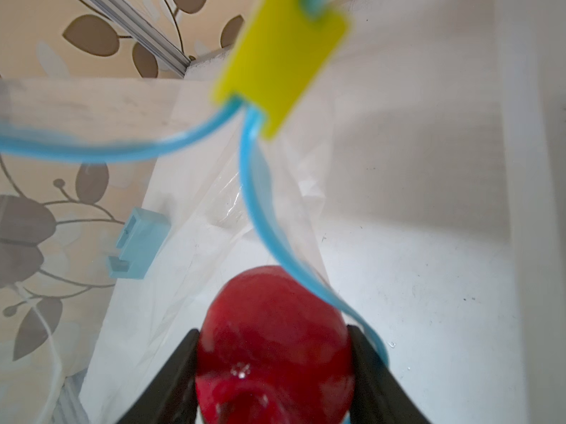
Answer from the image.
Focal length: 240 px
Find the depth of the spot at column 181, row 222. Approximately 41.8 centimetres
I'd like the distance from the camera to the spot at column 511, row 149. Approximately 19.9 centimetres
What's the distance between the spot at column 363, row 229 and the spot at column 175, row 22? Approximately 56.3 centimetres
